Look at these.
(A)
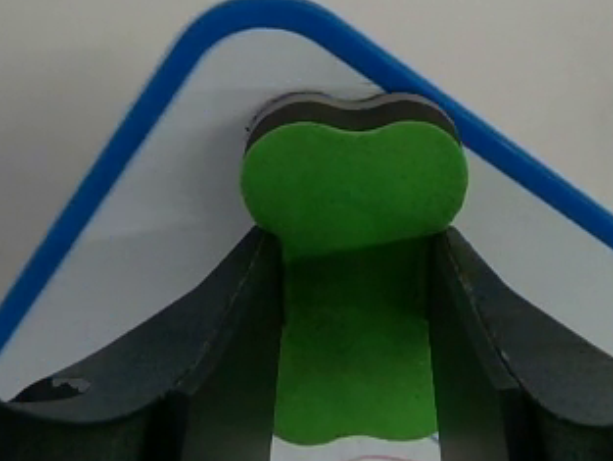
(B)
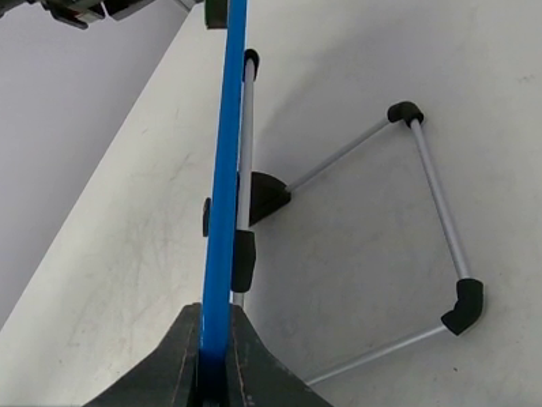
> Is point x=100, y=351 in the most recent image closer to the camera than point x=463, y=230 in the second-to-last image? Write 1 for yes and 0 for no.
0
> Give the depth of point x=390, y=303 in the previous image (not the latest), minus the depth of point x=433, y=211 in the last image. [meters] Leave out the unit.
-0.139
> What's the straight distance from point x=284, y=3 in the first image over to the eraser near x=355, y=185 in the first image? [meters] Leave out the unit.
0.038
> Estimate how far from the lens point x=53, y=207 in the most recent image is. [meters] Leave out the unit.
0.785
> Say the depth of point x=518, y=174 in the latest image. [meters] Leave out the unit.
0.261
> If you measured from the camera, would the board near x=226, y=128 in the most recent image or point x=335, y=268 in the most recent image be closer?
board near x=226, y=128 in the most recent image
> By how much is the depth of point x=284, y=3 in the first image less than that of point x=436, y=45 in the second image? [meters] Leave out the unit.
0.213
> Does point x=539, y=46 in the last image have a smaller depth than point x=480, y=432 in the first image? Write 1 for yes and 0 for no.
0
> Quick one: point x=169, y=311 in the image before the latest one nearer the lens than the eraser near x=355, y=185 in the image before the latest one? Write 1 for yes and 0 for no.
1
